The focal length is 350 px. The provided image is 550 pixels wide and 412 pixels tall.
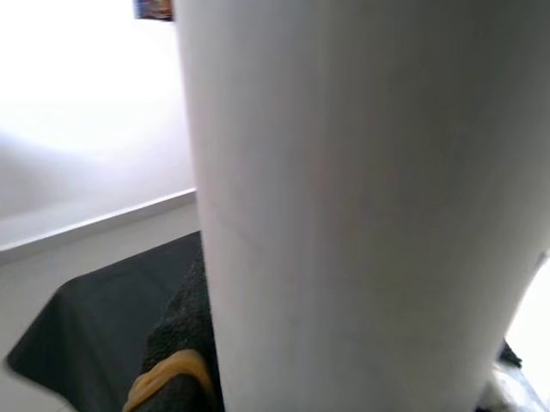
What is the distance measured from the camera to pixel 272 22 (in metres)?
0.041

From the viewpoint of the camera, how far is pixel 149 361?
62 mm

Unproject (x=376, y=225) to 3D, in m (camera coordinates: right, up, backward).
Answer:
(0.013, -0.003, -0.046)

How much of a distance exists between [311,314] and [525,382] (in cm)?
4.5

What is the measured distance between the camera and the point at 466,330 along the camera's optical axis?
0.183ft

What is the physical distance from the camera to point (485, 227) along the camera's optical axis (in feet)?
0.155

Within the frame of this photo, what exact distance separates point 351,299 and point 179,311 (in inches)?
1.39

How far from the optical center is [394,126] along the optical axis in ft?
0.133

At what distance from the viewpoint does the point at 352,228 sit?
46mm

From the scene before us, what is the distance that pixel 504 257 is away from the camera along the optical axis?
0.051m

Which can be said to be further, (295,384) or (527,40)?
(295,384)

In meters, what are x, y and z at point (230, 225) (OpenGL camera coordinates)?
(-0.007, -0.003, -0.055)

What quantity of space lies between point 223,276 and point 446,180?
39mm

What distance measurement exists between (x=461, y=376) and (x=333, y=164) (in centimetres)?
4.7

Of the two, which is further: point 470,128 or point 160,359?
point 160,359

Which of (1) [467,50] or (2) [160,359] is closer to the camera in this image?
(1) [467,50]

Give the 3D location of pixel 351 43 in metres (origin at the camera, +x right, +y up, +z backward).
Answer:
(0.008, 0.018, -0.039)

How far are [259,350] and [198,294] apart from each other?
0.017m

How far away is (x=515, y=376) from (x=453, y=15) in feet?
0.210

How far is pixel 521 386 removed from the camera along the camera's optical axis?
0.063 meters

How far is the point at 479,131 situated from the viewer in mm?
41
